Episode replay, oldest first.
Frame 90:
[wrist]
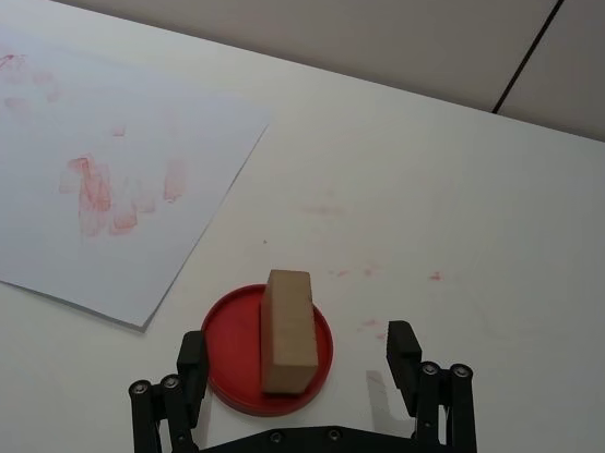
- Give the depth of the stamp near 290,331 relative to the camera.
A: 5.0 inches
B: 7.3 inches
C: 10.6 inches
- B: 7.3 inches
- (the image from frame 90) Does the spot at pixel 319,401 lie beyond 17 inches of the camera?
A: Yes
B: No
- B: No
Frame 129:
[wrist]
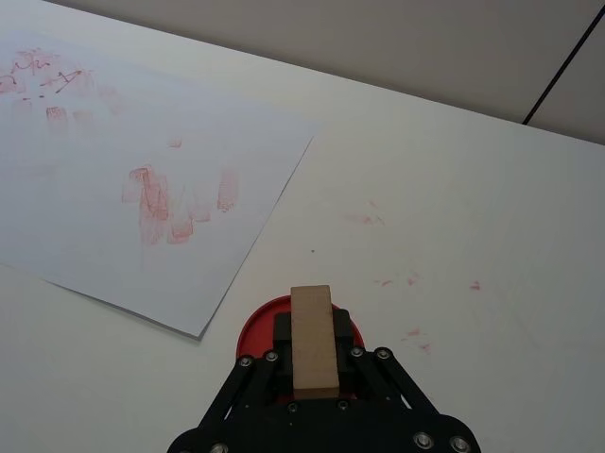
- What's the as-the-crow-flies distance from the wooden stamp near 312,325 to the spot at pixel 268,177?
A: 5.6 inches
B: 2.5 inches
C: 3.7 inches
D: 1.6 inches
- A: 5.6 inches
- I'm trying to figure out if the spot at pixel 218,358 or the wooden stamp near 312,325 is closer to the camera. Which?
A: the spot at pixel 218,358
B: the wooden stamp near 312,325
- B: the wooden stamp near 312,325
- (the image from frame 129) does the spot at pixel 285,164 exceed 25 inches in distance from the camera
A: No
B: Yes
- A: No
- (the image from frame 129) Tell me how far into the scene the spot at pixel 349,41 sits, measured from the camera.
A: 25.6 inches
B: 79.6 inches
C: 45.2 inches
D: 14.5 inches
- D: 14.5 inches
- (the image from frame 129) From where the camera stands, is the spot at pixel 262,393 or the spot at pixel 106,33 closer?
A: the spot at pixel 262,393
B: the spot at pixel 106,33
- A: the spot at pixel 262,393
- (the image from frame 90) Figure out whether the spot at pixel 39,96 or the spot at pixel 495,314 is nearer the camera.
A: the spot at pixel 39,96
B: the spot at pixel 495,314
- B: the spot at pixel 495,314
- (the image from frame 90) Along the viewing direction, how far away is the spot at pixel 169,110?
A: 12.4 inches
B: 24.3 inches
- A: 12.4 inches
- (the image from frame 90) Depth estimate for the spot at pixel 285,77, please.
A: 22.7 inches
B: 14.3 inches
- B: 14.3 inches
